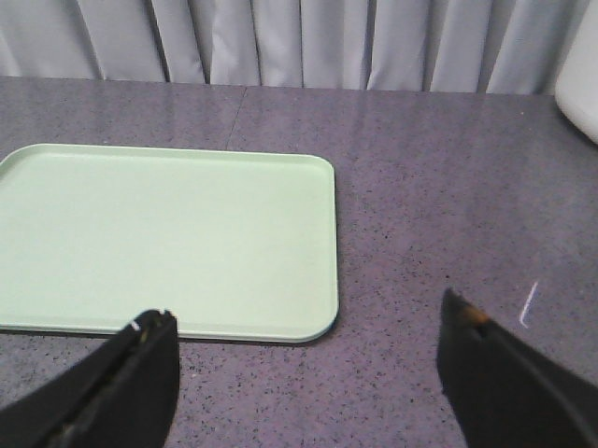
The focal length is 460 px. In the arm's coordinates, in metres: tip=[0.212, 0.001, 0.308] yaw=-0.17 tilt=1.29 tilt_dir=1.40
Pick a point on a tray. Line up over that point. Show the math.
Tray: pixel (219, 238)
Where the gripper would land: below the image
Error right in the image ≈ -0.080 m
Error up in the image ≈ 0.266 m
Image right, in the arm's axes = (cos(yaw), sin(yaw)) = (cos(-0.17), sin(-0.17)) = (0.986, -0.169)
Image up, in the arm's axes = (-sin(yaw), cos(yaw)) = (0.169, 0.986)
Move = error right × image right + error up × image up = -0.080 × (0.986, -0.169) + 0.266 × (0.169, 0.986) = (-0.034, 0.276) m
Target = tip + move = (0.212, 0.001) + (-0.034, 0.276) = (0.178, 0.277) m
Distance to move = √((-0.034)² + 0.276²) = 0.278 m
Lined up to begin with (within 0.02 m)? 0.278 ≥ 0.02, so no
